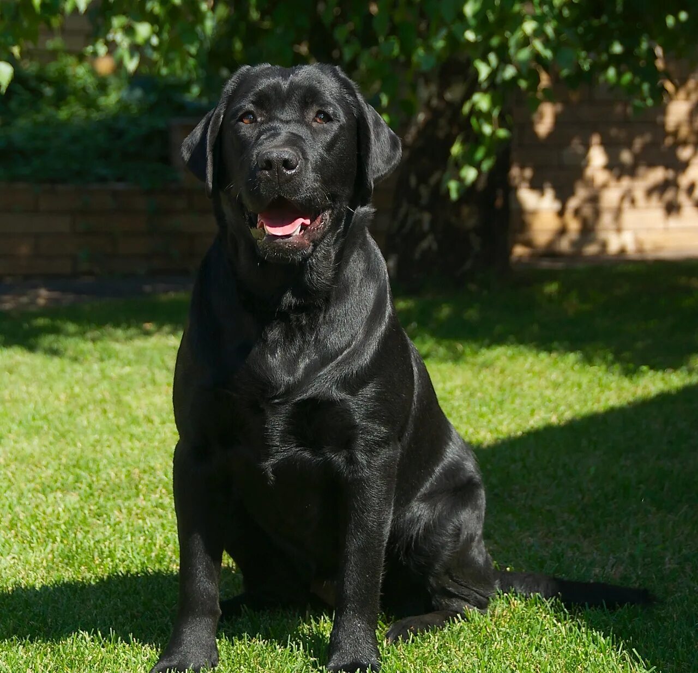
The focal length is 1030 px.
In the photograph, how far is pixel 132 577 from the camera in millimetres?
3771

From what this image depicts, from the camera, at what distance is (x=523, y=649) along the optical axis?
3125mm

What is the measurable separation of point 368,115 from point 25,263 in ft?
26.2

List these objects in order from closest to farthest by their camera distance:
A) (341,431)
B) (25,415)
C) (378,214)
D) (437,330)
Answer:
(341,431)
(25,415)
(437,330)
(378,214)

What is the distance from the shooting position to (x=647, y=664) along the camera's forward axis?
119 inches

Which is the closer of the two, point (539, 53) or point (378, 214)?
point (539, 53)

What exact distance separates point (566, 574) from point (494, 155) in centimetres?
487

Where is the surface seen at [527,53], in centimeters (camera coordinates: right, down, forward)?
(107, -169, 615)

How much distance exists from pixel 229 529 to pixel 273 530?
169 mm

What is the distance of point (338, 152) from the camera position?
3127 millimetres

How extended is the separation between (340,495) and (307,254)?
720mm

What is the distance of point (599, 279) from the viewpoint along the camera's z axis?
998 centimetres

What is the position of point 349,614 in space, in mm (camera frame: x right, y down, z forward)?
(1, 816, 3021)

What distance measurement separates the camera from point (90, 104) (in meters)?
12.7

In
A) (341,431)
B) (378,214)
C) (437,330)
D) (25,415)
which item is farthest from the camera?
(378,214)

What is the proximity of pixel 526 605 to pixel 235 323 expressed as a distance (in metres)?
1.38

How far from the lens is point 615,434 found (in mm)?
5543

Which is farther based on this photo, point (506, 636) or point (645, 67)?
point (645, 67)

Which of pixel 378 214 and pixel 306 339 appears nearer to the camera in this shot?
pixel 306 339

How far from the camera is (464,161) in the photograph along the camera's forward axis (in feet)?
25.3

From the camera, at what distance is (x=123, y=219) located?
34.5 feet

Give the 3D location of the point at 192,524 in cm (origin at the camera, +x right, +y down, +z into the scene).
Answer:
(-46, 55, 303)

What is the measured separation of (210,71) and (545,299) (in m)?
4.49
